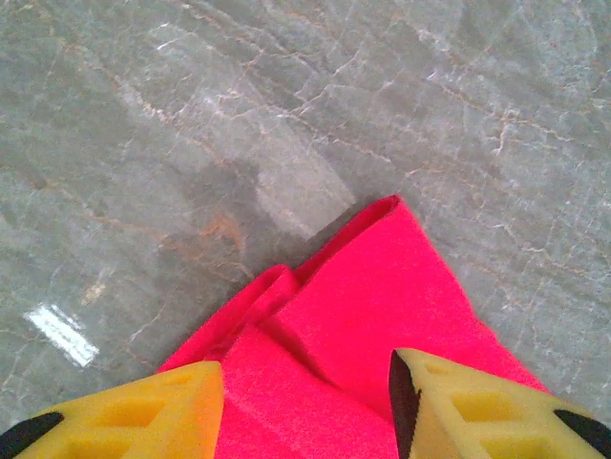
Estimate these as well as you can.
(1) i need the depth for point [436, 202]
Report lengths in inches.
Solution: 6.9 inches
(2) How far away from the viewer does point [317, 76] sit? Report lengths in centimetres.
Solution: 15.8 centimetres
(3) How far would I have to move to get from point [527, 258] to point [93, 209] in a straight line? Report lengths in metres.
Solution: 0.202 metres
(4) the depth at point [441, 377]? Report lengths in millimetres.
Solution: 72 millimetres
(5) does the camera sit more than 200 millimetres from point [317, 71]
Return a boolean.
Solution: false
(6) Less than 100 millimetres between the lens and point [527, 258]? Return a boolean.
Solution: false
